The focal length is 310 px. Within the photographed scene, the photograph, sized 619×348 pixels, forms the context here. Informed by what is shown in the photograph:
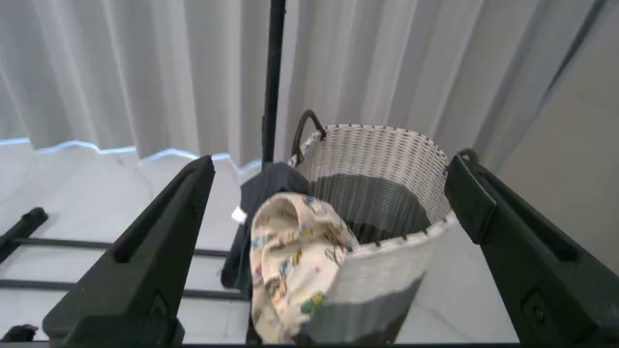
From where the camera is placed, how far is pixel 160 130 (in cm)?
131.1

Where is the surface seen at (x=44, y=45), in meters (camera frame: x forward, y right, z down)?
(1.131, -0.968, -0.469)

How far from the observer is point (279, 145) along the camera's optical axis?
1311mm

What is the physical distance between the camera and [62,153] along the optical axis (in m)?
1.232

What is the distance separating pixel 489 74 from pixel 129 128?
4.856ft

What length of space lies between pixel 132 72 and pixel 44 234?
62.0 centimetres

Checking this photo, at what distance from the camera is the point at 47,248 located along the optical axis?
0.859 meters

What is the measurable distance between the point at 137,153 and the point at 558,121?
1549 millimetres

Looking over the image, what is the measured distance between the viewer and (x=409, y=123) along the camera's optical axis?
129.6 cm

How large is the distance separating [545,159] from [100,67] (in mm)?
1624

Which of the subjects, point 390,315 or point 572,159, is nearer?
point 390,315

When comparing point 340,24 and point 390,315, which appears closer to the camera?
point 390,315

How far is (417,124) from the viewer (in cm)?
129.2

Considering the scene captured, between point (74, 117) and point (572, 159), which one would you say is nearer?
point (572, 159)

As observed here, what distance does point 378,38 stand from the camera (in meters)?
1.128

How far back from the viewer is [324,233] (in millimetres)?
398

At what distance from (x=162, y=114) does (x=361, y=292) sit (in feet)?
3.724

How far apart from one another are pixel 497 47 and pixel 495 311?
915 millimetres

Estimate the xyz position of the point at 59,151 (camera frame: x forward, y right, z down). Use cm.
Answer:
(123.5, -99.4, -8.9)

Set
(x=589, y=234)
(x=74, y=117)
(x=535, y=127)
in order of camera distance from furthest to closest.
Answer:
(x=74, y=117)
(x=535, y=127)
(x=589, y=234)

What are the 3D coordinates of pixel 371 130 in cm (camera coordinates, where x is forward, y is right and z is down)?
(78.7, 16.3, -10.7)

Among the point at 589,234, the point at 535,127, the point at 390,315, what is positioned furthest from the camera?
the point at 535,127

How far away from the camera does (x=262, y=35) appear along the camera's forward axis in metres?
1.095
